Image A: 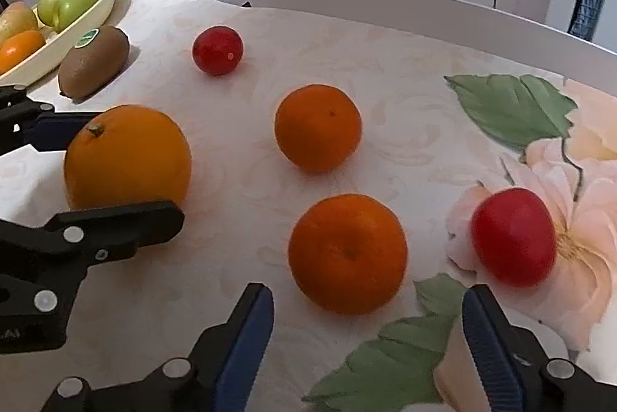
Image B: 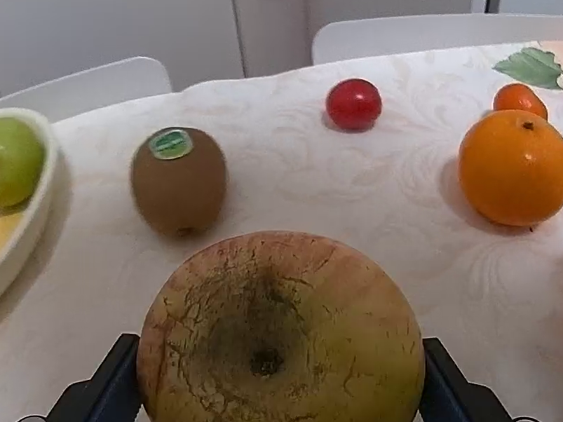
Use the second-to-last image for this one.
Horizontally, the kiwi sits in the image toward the left.
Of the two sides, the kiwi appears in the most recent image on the left.
